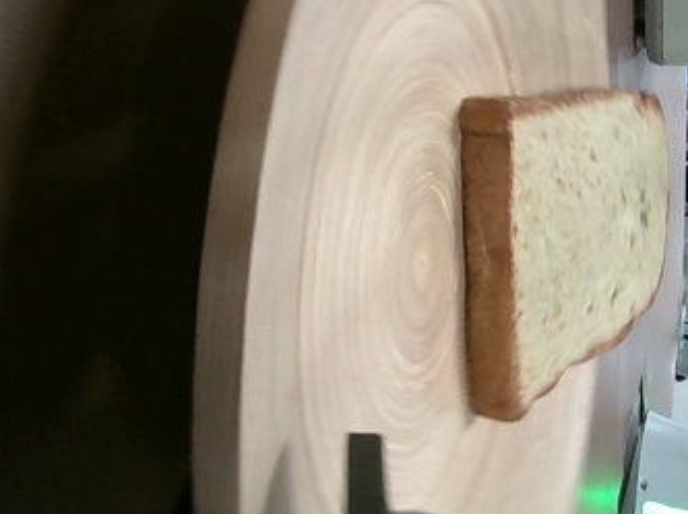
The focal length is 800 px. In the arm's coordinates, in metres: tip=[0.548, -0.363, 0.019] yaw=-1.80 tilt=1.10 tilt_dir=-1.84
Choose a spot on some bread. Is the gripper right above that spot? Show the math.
Bread: pixel (563, 170)
Where the gripper would land: (296, 480)
Offset right in the picture ≈ 0.167 m
Offset up in the picture ≈ 0.047 m
Picture right, in the arm's axes = (cos(yaw), sin(yaw)) = (cos(-1.80), sin(-1.80)) = (-0.227, -0.974)
Picture up, in the arm's axes = (-sin(yaw), cos(yaw)) = (0.974, -0.227)
Move = offset right × picture right + offset up × picture up = 0.167 × (-0.227, -0.974) + 0.047 × (0.974, -0.227) = (0.008, -0.173) m
New position = tip + move = (0.548, -0.363) + (0.008, -0.173) = (0.556, -0.536) m
Distance to move = √(0.008² + (-0.173)²) = 0.173 m
Lined up (within 0.02 m)? 0.173 ≥ 0.02, so no
